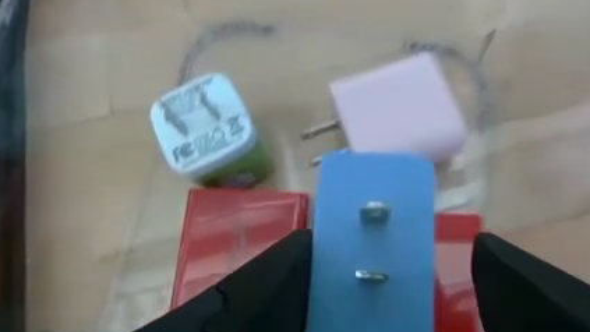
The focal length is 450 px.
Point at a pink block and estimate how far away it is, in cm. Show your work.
Position in the image: (399, 105)
Endpoints: (347, 135), (455, 99)
Apparent size = sqrt((455 - 347)**2 + (135 - 99)**2) = 114 px
Real size ~ 4.3 cm
Distance from the camera = focal length * real size / apparent size = 450 * 4.3 / 114 = 17.0 cm
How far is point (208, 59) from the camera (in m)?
0.215
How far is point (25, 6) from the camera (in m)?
0.225
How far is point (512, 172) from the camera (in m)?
0.192
